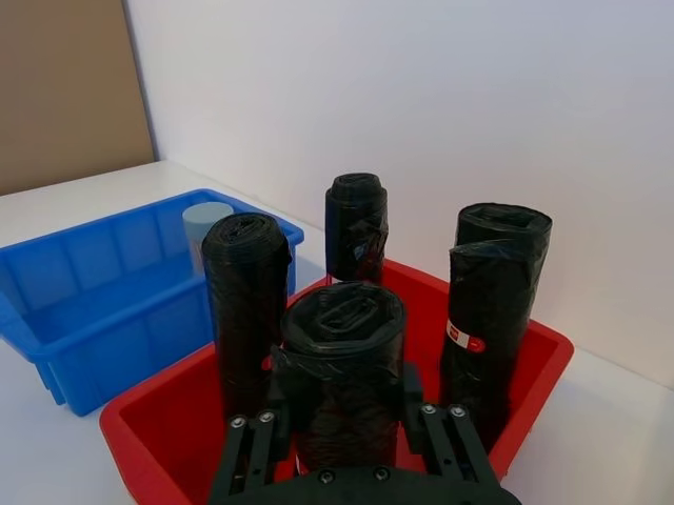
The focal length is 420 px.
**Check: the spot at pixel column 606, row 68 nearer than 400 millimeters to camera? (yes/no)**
yes

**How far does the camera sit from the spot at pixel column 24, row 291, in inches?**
~15.1 inches

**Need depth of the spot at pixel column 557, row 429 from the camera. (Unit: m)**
~0.295 meters

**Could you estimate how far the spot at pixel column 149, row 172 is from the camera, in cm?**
~73.3 centimeters

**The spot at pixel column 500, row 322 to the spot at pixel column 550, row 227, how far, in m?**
~0.057 meters

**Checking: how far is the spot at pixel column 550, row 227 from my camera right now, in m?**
~0.209 meters

